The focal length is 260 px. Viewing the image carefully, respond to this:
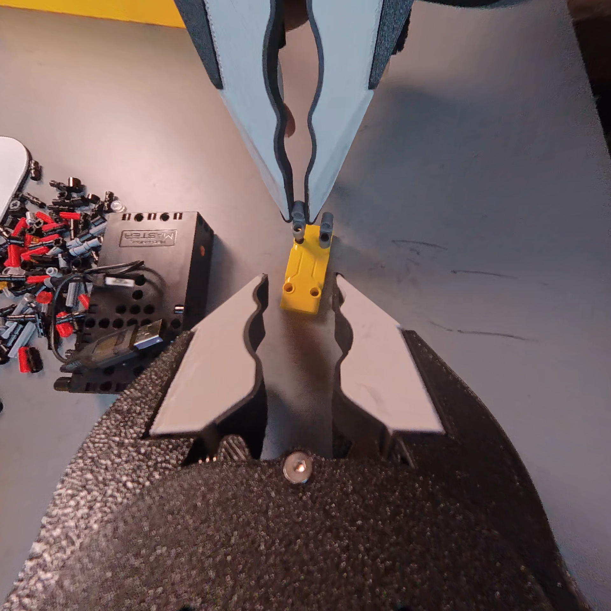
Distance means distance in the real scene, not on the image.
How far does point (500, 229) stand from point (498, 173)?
0.04m

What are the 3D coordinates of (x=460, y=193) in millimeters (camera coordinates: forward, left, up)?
(171, -103, 75)

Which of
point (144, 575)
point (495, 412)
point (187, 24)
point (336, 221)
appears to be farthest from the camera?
point (336, 221)

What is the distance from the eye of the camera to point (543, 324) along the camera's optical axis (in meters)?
0.15

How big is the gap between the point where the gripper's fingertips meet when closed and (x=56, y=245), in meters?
0.17

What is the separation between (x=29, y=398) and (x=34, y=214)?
0.13 metres

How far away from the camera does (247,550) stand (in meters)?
0.04

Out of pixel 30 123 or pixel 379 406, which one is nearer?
pixel 379 406

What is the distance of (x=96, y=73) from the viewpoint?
0.22 metres

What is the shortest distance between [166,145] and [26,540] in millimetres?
261

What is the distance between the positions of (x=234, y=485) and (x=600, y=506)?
0.18 m

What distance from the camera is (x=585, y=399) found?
136 mm

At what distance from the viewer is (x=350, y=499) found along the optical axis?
4.8 cm

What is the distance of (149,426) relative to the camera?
0.208 feet

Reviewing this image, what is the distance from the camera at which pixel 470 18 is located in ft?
0.68

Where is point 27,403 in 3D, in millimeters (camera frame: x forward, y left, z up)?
(156, 169, -60)

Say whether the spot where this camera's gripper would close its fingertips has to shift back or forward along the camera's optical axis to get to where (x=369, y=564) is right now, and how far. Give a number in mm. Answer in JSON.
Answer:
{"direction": "back", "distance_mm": 112}

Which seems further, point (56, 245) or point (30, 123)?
point (30, 123)

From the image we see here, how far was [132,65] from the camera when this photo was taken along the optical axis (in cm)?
22.2

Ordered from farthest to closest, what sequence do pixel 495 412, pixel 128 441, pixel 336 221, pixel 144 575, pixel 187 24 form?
pixel 336 221, pixel 495 412, pixel 187 24, pixel 128 441, pixel 144 575

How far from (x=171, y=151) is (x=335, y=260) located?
0.507 feet

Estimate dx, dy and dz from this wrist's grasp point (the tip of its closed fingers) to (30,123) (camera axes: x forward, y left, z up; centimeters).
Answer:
(6.0, 22.8, 13.7)

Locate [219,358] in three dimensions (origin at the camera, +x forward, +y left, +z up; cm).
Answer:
(8.3, 2.8, -1.7)

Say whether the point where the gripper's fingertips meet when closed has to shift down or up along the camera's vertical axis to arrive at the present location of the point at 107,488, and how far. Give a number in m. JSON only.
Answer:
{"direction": "down", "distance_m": 0.052}

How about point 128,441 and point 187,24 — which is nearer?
point 128,441

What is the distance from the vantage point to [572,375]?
0.14 m
